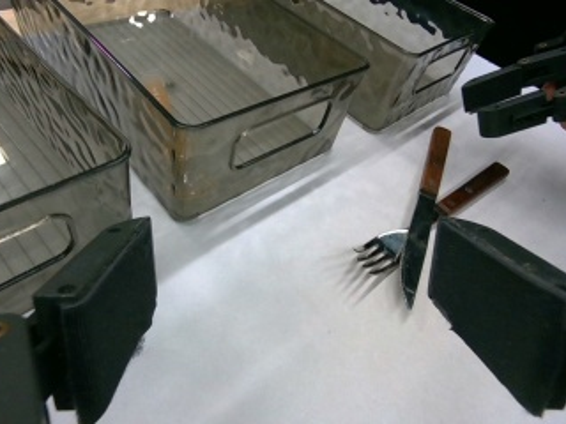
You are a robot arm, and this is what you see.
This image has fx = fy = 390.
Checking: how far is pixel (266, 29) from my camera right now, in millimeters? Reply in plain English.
The camera is separated from pixel (266, 29) by 318 millimeters.
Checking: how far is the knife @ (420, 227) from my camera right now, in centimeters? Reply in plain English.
The z-distance from the camera to the knife @ (420, 227) is 27.1 centimeters.
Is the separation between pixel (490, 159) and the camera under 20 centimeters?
no
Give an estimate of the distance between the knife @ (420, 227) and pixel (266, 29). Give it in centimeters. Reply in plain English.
The vector from the knife @ (420, 227) to pixel (266, 29) has a length of 20.1 centimeters.
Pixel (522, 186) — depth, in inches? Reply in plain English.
The z-distance from the camera to pixel (522, 186) is 13.6 inches.
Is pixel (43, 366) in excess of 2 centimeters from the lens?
yes
